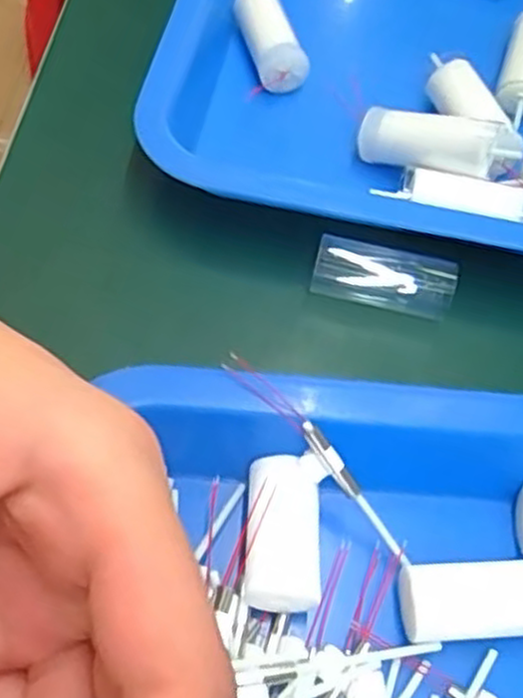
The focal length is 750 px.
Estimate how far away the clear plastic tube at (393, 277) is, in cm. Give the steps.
Opposite edges: (315, 261), (455, 293)
Physical size ~ 5.1 cm
Size in pixels = sqrt((455 - 315)**2 + (293 - 261)**2) = 144 px
Depth = focal length * physical size / size in pixels = 750 * 5.1 / 144 = 26.6 cm
